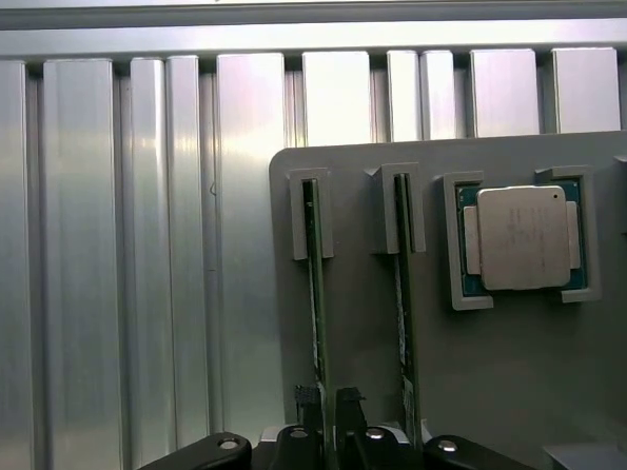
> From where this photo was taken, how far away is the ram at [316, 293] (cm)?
16.5cm
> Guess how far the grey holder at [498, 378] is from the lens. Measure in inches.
7.2in
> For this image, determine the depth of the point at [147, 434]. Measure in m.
0.186m
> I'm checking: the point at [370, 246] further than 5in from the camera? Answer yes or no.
Yes
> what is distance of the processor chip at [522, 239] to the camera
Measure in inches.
6.8in
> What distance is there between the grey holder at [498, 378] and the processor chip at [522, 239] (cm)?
6.3cm
